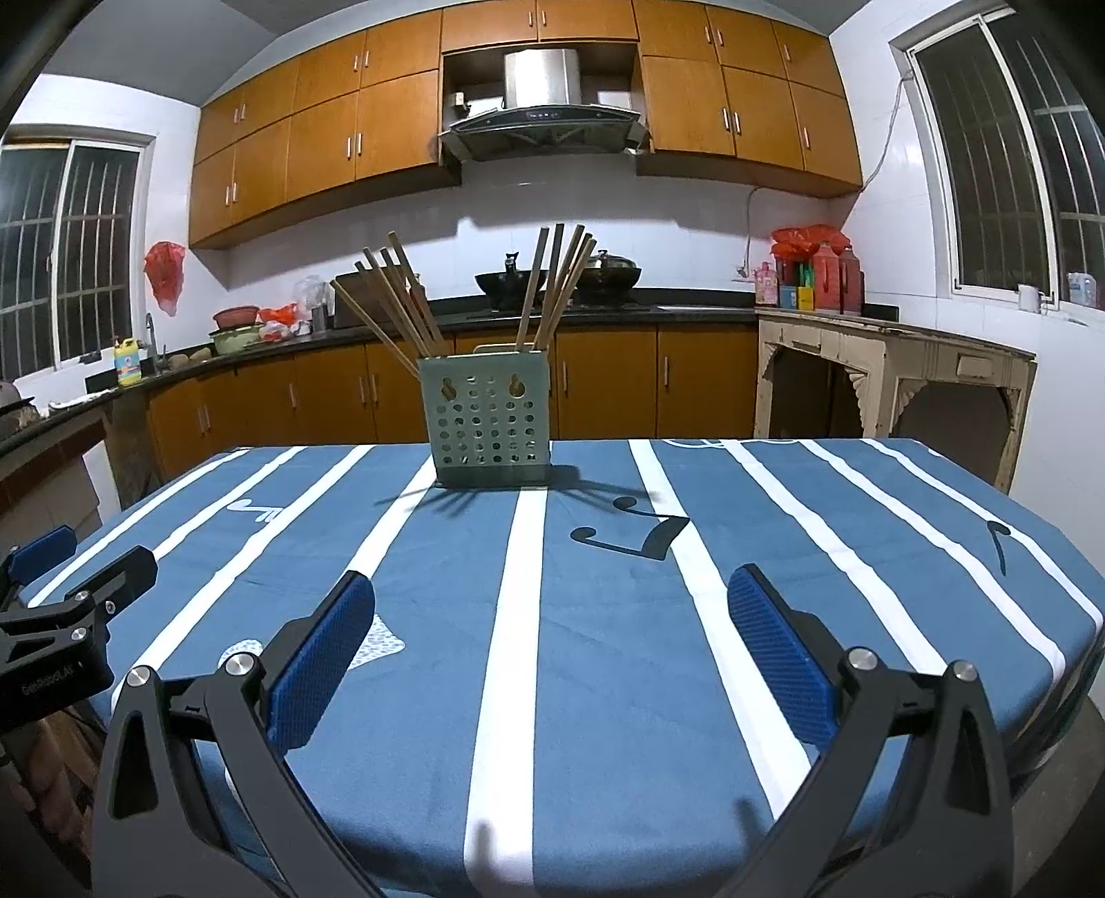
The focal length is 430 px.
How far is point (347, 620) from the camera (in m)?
0.091
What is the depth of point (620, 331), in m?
1.529
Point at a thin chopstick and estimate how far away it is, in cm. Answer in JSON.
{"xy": [423, 307], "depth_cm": 37.8}
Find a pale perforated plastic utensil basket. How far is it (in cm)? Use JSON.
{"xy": [485, 400], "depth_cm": 42.9}
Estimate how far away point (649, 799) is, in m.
0.138
